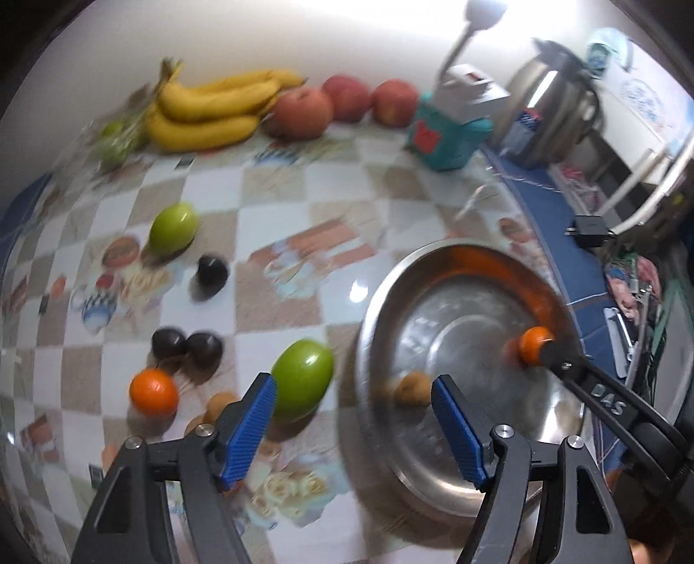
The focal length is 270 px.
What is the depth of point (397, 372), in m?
0.191
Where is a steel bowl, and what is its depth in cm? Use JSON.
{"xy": [382, 313], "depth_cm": 17.6}
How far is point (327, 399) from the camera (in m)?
0.176
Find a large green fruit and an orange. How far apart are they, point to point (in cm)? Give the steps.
Large green fruit: at (302, 380), depth: about 14.7 cm
Orange: at (535, 344), depth: about 19.4 cm
Difference in the image plane: about 19.1 cm
Depth difference = 19.4 - 14.7 = 4.7 cm
Distance = sqrt(difference in the image plane^2 + depth difference^2) = sqrt(19.1^2 + 4.7^2) = 19.7 cm
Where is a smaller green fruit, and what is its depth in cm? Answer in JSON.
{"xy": [174, 229], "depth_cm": 17.4}
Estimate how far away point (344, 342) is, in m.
0.195
